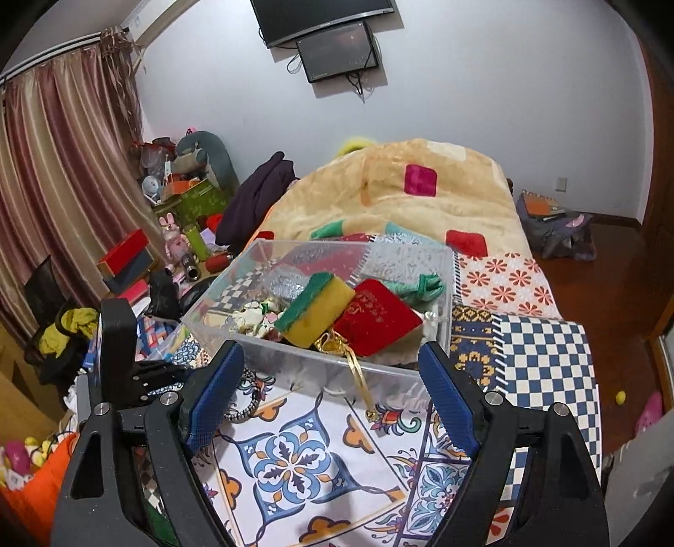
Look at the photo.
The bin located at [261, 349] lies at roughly 8 inches from the camera.
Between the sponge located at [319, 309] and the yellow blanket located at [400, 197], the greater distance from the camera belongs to the yellow blanket.
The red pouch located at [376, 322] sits 8 inches from the camera.
